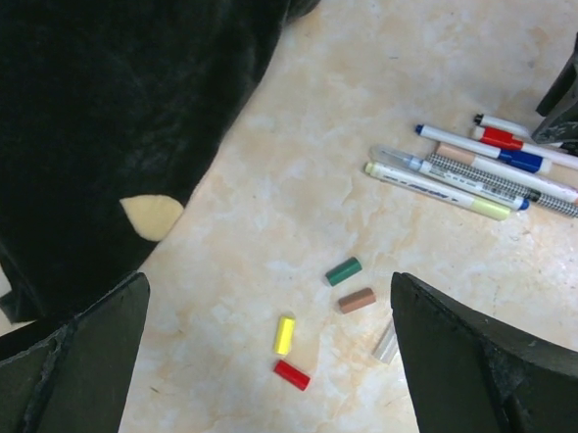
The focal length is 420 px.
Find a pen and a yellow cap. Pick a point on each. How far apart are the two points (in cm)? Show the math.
Pen: at (386, 173), depth ≈ 36.4 cm
Yellow cap: at (487, 208), depth ≈ 35.0 cm
Difference in the image plane ≈ 8.6 cm
Depth difference = 36.4 - 35.0 = 1.4 cm
Distance = √(difference in the image plane² + depth difference²) = √(8.6² + 1.4²) = 8.7 cm
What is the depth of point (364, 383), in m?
0.35
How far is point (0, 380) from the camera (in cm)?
6.9
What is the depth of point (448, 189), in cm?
35.4
